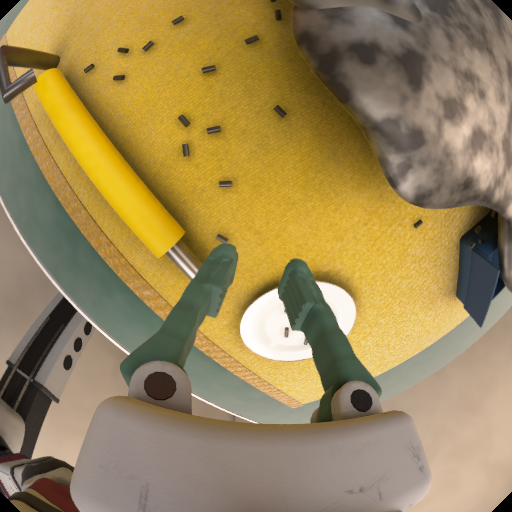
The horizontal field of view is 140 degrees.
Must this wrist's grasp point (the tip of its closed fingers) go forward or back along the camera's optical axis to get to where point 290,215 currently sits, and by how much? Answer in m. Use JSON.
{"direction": "forward", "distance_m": 0.054}

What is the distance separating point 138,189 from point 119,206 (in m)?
0.022

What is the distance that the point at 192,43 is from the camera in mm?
108

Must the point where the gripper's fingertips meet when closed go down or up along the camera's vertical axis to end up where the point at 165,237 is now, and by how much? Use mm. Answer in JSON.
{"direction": "up", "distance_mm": 26}

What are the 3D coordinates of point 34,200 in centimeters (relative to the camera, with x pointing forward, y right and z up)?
(17.5, -32.4, 8.1)

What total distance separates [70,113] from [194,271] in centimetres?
19.7

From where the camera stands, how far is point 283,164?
167 mm

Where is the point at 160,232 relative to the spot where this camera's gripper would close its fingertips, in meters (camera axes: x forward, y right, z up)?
(0.026, -0.081, 0.030)

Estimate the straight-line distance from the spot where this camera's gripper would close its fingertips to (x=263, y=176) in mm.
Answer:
87

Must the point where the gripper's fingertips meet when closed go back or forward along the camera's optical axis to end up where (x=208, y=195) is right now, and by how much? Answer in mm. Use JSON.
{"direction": "forward", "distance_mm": 44}

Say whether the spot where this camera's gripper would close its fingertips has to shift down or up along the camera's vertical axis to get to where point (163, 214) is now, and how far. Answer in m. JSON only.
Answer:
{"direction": "up", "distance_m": 0.046}

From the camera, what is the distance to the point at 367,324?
10.56 inches

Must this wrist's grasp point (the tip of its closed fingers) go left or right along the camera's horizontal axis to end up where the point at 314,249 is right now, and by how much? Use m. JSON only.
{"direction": "right", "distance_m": 0.057}

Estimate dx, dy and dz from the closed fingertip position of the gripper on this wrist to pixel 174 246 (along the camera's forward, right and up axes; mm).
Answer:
(40, -74, 19)

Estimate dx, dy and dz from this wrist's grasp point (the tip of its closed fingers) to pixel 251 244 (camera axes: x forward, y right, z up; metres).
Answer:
(0.068, -0.006, 0.021)

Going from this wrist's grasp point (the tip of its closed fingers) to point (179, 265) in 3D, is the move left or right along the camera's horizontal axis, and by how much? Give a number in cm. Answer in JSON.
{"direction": "left", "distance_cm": 7.2}

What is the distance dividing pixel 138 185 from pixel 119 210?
0.087 feet

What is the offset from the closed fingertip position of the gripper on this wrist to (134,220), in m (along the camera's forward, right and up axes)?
(0.016, -0.102, 0.040)

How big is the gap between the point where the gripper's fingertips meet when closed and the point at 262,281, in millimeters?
92

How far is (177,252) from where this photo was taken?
17.7 centimetres
